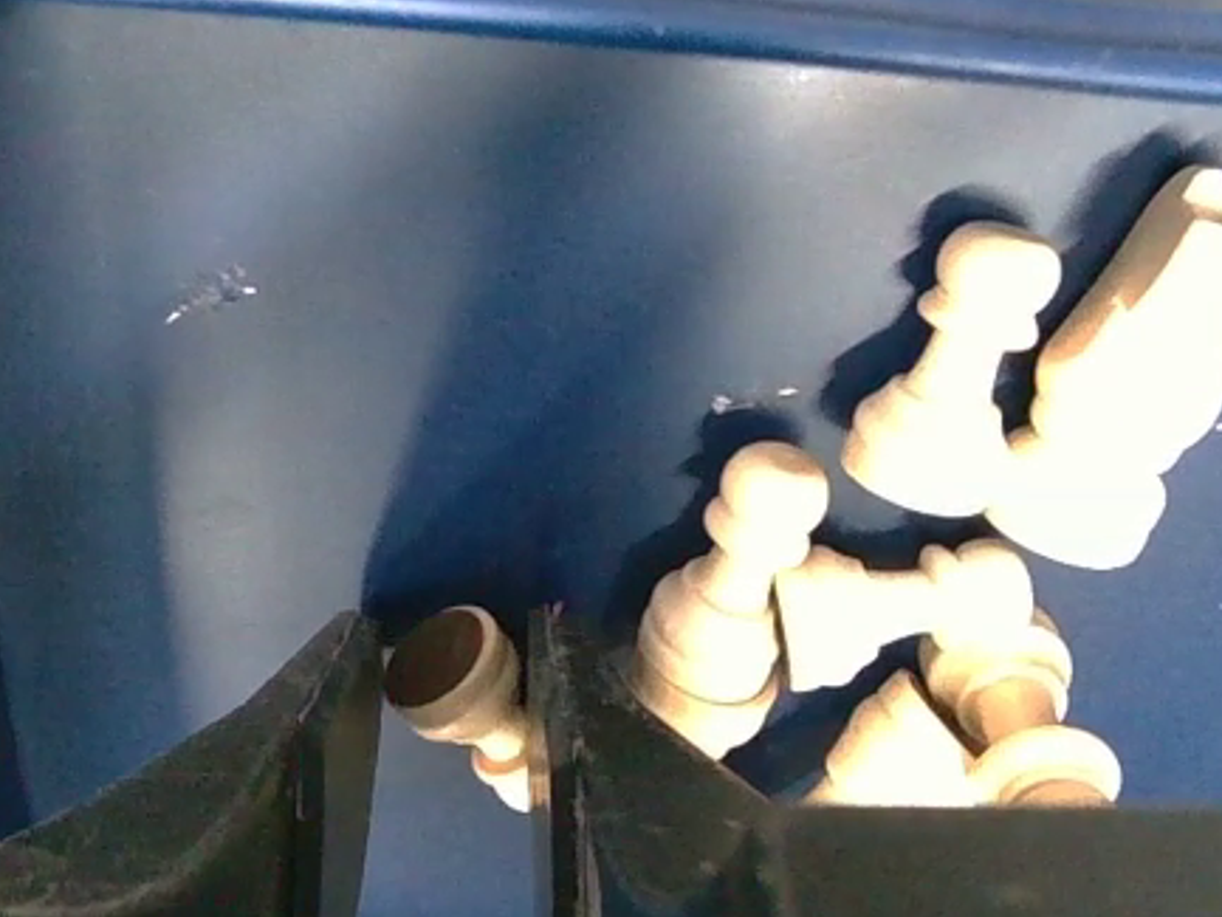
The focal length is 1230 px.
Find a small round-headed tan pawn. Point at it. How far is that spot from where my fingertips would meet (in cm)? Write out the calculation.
Where the fingertips would meet: at (445, 640), depth ≈ 14.9 cm
Small round-headed tan pawn: at (927, 433), depth ≈ 12.0 cm
Ahead = object depth - fingertip depth = 12.0 - 14.9 = -2.9 cm
Right of the fingertips ≈ 4.9 cm
Down from the fingertips ≈ -2.4 cm
Distance = √(ahead² + right² + down²) = √((-2.9)² + 4.9² + (-2.4)²) = 6.2 cm
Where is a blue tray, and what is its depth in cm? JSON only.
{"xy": [170, 241], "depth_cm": 12.8}
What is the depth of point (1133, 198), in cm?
11.9
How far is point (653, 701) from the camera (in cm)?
14.1
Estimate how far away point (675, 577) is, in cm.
14.0
